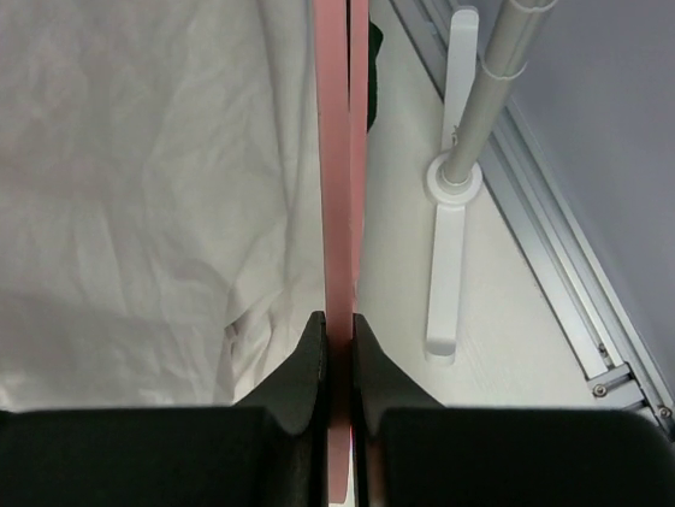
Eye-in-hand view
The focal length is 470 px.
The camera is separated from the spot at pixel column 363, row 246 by 19.6 inches.
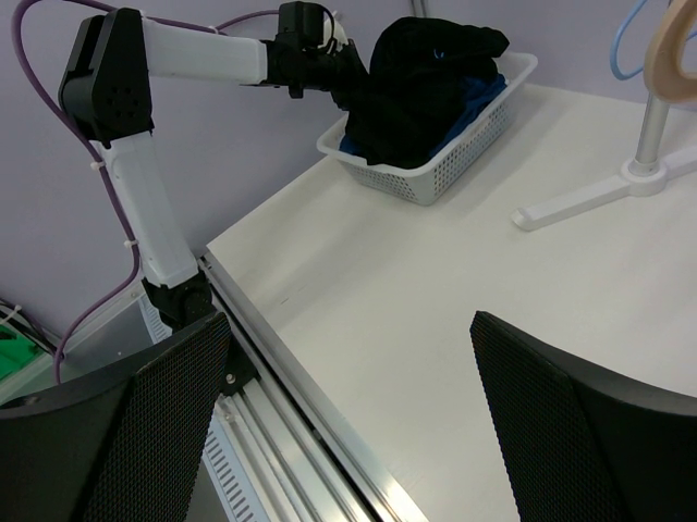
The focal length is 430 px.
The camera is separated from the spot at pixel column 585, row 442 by 3.0 inches.
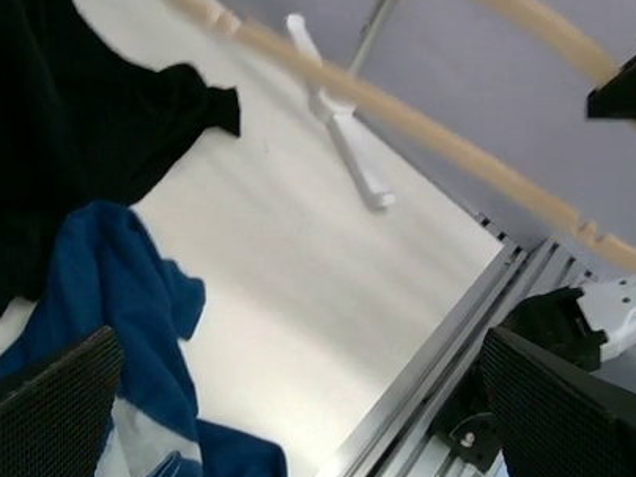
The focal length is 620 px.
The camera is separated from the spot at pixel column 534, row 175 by 33.9 inches.
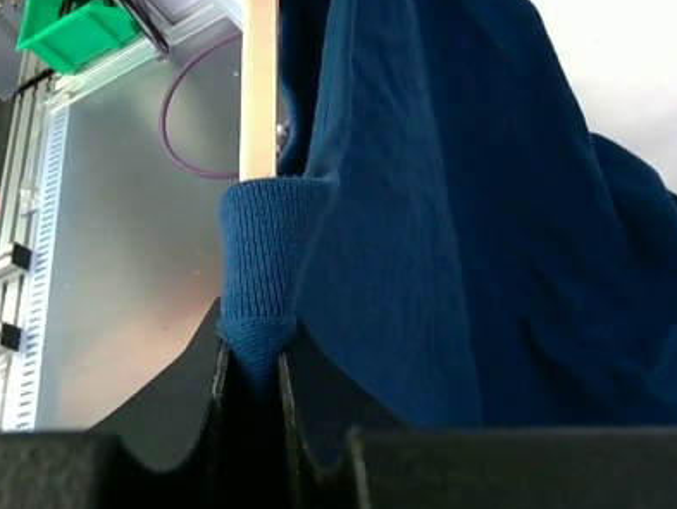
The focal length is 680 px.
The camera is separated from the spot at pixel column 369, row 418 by 3.3 inches.
